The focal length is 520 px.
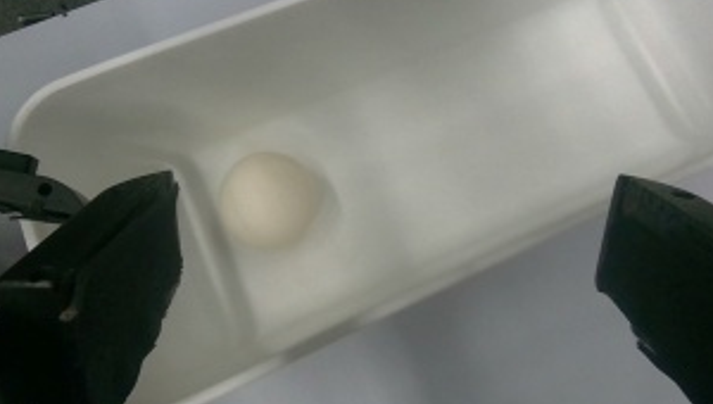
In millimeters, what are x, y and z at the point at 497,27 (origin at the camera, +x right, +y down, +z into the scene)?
(68, -84, 245)

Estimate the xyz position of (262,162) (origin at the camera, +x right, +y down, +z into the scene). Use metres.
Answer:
(-0.044, -0.018, 0.239)

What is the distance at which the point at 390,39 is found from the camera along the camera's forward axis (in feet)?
0.690

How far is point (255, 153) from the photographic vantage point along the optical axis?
240mm

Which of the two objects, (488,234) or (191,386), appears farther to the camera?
(488,234)

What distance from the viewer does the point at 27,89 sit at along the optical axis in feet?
0.814

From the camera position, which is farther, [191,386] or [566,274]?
[566,274]

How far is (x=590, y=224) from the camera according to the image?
0.243m

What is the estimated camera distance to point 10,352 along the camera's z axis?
6.2 cm

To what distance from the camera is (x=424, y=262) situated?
0.233m

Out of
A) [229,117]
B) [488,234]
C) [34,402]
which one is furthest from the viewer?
[488,234]

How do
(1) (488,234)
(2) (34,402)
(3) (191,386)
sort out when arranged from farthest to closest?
(1) (488,234)
(3) (191,386)
(2) (34,402)

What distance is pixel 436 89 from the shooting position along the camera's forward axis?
0.247 metres

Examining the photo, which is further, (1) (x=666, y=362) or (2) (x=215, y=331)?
(2) (x=215, y=331)

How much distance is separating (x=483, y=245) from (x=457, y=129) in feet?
0.182

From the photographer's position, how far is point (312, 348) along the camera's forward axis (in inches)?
5.32

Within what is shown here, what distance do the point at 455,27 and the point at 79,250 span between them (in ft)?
0.657

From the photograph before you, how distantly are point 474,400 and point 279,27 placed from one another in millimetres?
173

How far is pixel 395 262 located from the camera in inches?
9.17

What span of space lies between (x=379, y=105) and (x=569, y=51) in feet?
0.321

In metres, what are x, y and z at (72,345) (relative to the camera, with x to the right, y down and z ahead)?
(-0.034, 0.017, 0.061)

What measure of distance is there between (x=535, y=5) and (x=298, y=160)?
13.5 cm

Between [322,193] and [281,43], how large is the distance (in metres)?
0.083
